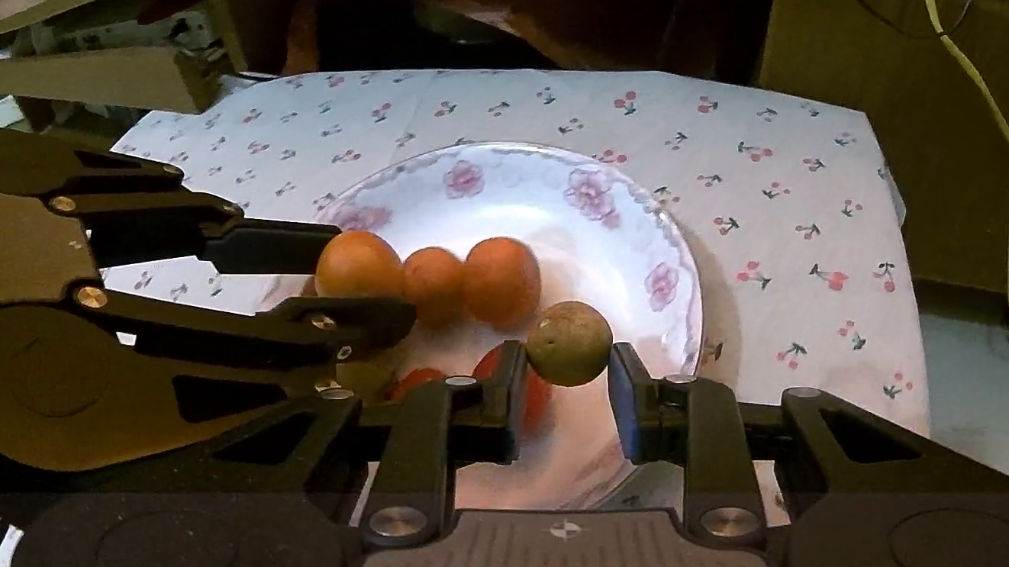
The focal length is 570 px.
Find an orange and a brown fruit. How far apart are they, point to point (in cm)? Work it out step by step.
Orange: pixel (502, 281), depth: about 21.3 cm
Brown fruit: pixel (358, 265), depth: about 17.5 cm
Offset across the image: about 4.4 cm
Depth offset = 21.3 - 17.5 = 3.8 cm
Distance = sqrt(offset across the image^2 + depth offset^2) = sqrt(4.4^2 + 3.8^2) = 5.8 cm
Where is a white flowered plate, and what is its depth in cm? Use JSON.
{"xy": [604, 244], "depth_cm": 24.5}
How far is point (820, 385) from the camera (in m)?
0.204
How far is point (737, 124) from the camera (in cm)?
30.9
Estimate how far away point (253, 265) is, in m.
0.166
